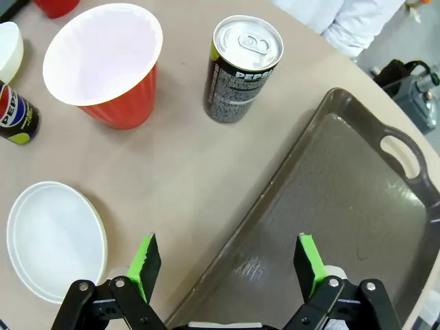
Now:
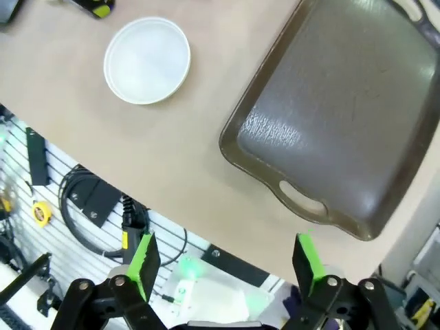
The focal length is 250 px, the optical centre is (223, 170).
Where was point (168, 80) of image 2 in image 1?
[85, 261]
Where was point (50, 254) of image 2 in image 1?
out of view
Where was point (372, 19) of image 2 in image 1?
[361, 189]
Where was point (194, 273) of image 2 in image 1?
out of view
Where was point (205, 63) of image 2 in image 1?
[131, 250]
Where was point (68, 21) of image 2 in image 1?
out of view
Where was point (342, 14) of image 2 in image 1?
[325, 187]
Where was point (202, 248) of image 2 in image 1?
out of view
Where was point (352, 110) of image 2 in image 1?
hidden
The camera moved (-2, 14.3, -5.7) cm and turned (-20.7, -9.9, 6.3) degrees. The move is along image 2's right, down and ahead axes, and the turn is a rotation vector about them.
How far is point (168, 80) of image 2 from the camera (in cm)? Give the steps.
Match in image 1: (85, 261)
Lens distortion: too large to triangulate
Depth by eye ≈ 31.9 cm
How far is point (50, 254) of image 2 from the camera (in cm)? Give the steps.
Match in image 1: out of view, so can't triangulate
Depth by eye ≈ 47.0 cm
